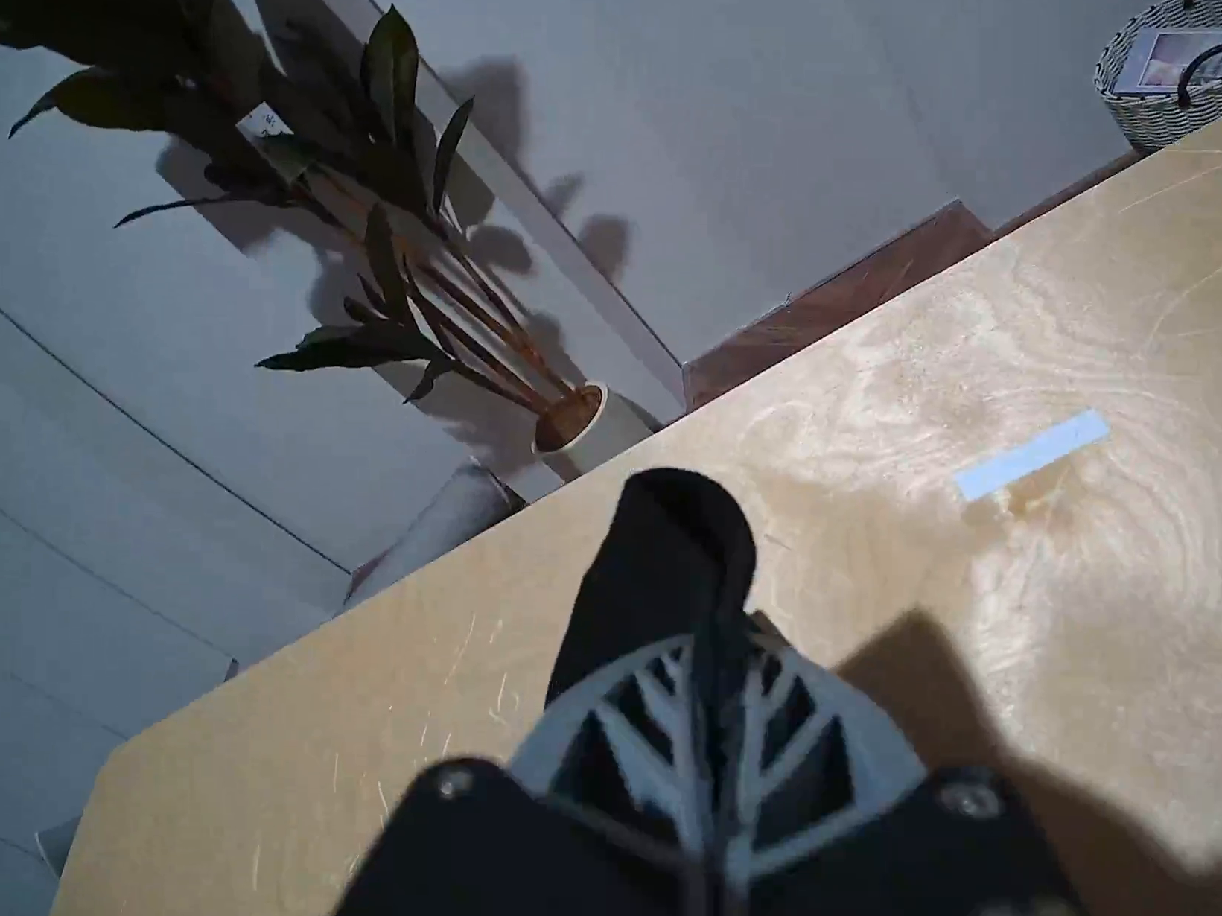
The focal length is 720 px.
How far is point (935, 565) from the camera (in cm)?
19.8
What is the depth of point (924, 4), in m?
1.24
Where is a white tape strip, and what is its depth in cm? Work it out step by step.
Location: (1030, 454)
Edges: (958, 491), (1106, 420)
Apparent size = sqrt((1106 - 958)^2 + (491 - 420)^2) = 164 px
Physical size ≈ 4.5 cm
Depth = focal length * physical size / apparent size = 720 * 4.5 / 164 = 19.8 cm
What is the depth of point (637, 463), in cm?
31.1
